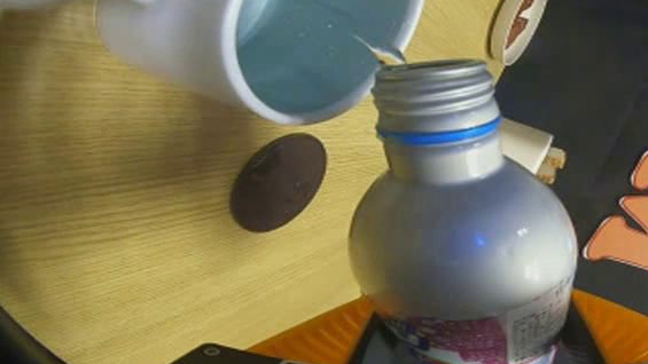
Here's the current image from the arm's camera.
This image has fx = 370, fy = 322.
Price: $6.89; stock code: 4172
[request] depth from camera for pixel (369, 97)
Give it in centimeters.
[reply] Its depth is about 36.7 cm.
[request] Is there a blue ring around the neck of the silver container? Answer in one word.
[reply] Yes
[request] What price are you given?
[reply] The price given is $6.89.
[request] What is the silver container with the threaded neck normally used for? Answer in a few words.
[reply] Holding drinks
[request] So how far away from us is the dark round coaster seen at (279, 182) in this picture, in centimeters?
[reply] I'd estimate 31.3 cm.
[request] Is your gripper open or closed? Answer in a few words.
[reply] Open, around the container
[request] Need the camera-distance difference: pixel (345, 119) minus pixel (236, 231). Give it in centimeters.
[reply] My estimate is 4.6 cm.
